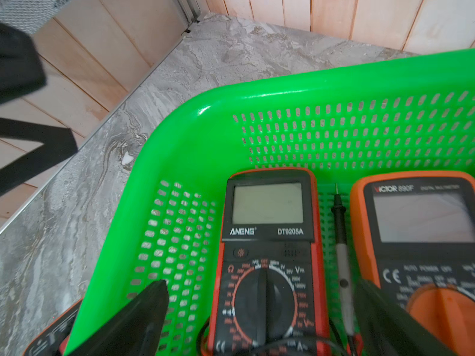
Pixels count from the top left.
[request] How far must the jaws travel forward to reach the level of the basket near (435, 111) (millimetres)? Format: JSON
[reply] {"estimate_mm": 77}
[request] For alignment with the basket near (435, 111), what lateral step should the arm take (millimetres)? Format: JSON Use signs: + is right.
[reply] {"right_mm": 114}
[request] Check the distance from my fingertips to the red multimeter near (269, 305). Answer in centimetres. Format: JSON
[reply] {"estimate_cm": 5.8}
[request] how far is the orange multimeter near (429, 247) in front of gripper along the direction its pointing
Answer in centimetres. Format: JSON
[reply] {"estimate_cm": 3.4}
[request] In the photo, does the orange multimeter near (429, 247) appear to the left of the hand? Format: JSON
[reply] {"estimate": false}
